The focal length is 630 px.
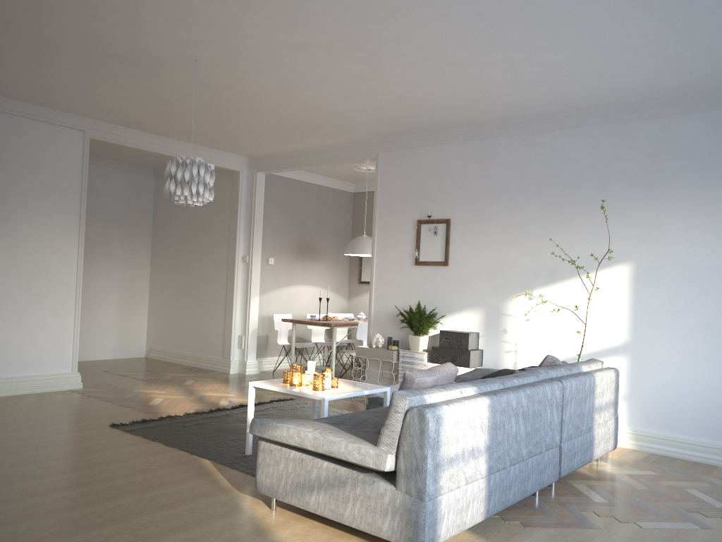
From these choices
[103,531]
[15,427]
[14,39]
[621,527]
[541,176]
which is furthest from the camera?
[541,176]

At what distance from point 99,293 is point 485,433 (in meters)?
7.14

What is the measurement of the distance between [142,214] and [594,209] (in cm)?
650

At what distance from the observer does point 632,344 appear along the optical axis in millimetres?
5078

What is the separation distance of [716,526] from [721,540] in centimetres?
22

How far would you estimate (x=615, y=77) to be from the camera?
450 centimetres

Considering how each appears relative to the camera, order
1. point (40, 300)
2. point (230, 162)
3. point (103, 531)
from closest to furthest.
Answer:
point (103, 531) < point (40, 300) < point (230, 162)

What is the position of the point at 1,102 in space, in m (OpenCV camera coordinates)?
(-3.34, -1.65, 5.80)

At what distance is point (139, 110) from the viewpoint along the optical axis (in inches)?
237

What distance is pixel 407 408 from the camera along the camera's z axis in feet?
8.91

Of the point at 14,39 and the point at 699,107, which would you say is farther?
the point at 699,107

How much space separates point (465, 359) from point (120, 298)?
548 centimetres

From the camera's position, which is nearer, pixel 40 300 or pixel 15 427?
pixel 15 427

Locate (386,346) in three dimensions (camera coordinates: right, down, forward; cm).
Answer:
(27, 69, 665)

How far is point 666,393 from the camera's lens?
16.1 ft

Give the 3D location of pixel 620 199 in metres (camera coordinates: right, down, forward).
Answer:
(2.15, -0.67, 5.18)

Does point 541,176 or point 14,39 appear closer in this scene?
point 14,39

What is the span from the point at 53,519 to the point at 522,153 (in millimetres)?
4651

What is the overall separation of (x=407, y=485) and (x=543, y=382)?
1338mm

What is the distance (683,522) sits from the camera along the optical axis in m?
3.40

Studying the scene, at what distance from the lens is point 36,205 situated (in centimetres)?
613

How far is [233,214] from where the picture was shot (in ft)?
26.6

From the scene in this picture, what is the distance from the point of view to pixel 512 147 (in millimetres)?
5810
